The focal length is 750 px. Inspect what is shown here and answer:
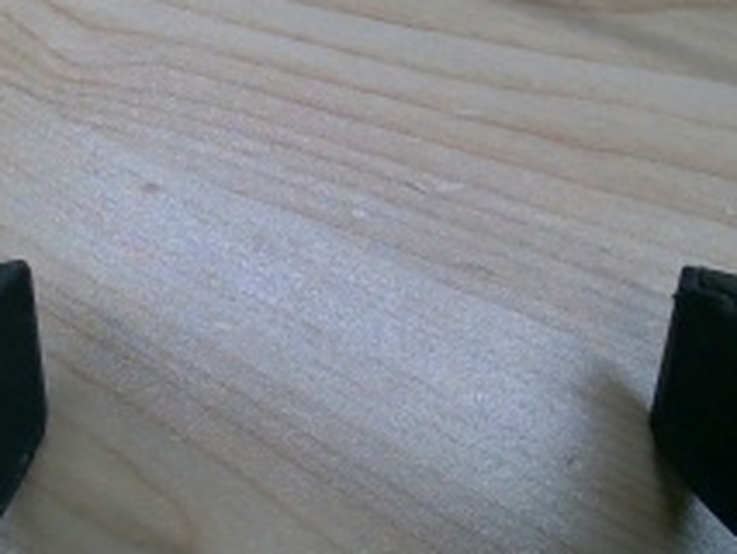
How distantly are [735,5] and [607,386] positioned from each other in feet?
0.265

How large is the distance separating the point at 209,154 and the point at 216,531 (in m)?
0.058

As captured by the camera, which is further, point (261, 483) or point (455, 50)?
point (455, 50)

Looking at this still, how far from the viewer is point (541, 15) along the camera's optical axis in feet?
0.453

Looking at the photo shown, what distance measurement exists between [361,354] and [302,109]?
44mm

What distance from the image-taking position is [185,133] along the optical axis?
12.0 centimetres

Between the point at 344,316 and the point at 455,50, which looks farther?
the point at 455,50

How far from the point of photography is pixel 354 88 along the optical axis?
0.416 ft

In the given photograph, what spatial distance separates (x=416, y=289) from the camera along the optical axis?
11.1 centimetres

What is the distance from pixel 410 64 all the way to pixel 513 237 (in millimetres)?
36

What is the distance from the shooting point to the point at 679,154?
0.415ft

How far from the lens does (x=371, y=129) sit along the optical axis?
123mm

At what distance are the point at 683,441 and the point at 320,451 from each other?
0.045 meters

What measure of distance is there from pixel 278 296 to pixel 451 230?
1.12 inches

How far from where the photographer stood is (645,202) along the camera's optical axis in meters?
0.122

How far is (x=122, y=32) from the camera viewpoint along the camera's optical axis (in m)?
0.128

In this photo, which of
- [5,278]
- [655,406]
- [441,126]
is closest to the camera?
[5,278]

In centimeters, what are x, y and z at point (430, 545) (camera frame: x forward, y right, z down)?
(9.5, 0.8, 3.4)

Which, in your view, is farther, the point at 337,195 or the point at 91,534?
the point at 337,195

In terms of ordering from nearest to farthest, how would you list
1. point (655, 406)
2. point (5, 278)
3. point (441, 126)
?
1. point (5, 278)
2. point (655, 406)
3. point (441, 126)

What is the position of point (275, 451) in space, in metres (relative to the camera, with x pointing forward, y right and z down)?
(0.098, -0.012, 0.023)

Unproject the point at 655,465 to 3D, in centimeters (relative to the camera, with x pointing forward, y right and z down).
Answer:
(10.3, 3.7, 2.5)

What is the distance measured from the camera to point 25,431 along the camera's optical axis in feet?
0.292
